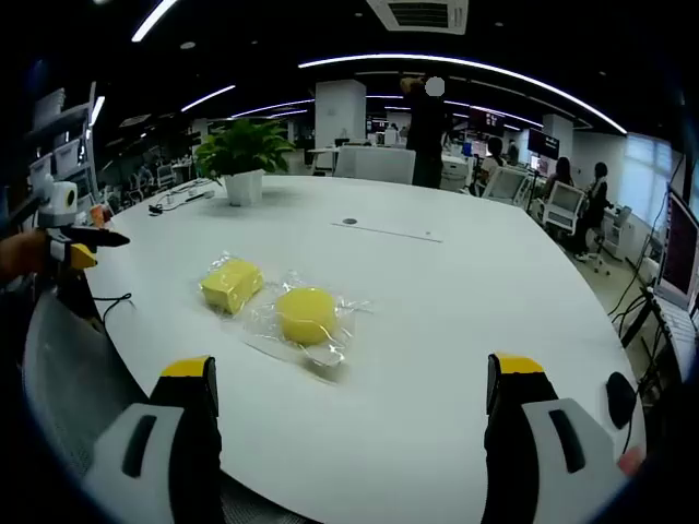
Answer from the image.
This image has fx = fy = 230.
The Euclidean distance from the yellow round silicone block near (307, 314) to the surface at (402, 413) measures 156 millimeters.
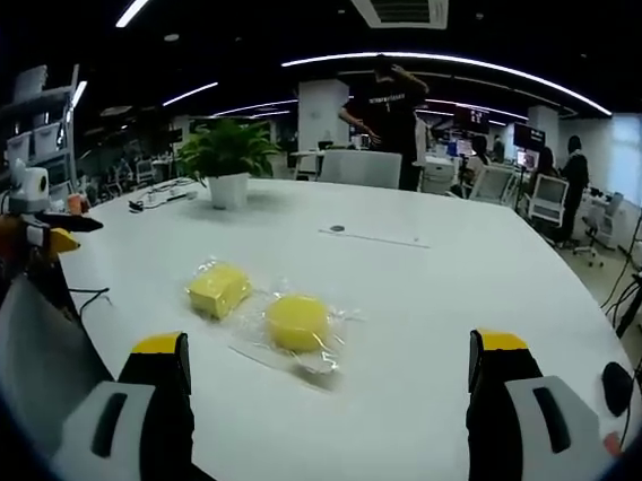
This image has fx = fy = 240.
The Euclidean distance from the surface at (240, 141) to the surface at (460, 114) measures 3014 millimeters.
